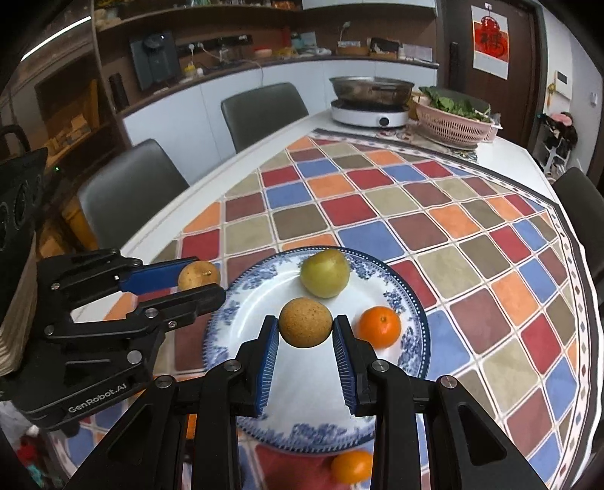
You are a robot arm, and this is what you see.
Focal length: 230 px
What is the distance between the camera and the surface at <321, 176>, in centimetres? 41.9 centimetres.
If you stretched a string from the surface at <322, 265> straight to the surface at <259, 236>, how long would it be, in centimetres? 13.8 centimetres.
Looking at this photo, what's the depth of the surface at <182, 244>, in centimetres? 33.7 centimetres.
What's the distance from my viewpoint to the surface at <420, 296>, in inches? 9.2 inches.
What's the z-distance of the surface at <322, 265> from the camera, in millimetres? 219 millimetres.
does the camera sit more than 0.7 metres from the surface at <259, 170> No.
